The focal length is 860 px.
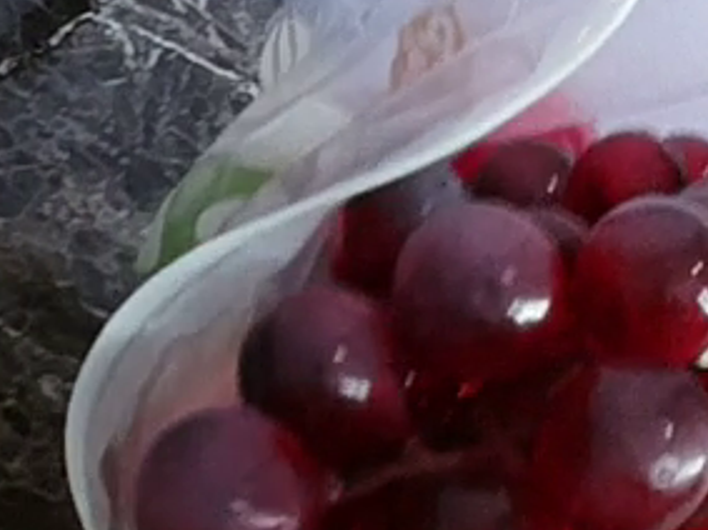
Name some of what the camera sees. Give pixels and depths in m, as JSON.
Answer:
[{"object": "grapes", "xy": [554, 416], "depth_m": 0.093}]

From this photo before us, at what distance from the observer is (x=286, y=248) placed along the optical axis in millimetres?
115

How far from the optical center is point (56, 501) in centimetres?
21.7

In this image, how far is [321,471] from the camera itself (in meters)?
0.10

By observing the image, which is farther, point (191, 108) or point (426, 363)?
point (191, 108)

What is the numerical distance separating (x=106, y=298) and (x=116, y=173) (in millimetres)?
56

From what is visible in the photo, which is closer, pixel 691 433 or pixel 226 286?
pixel 691 433

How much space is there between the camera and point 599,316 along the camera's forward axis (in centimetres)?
9.6

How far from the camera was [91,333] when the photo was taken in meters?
0.26

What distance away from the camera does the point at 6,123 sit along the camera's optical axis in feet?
0.85

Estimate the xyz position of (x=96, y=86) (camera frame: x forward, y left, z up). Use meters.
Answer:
(0.313, 0.098, 0.068)

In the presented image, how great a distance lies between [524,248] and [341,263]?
0.03 metres

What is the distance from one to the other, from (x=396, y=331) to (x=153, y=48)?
0.989 feet

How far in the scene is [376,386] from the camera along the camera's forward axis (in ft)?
0.32

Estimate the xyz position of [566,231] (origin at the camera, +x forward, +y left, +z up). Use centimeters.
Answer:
(10.5, -2.7, 0.4)

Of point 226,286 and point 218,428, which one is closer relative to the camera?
point 218,428

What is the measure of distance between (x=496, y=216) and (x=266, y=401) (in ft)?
0.11

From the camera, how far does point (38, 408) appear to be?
0.738 feet
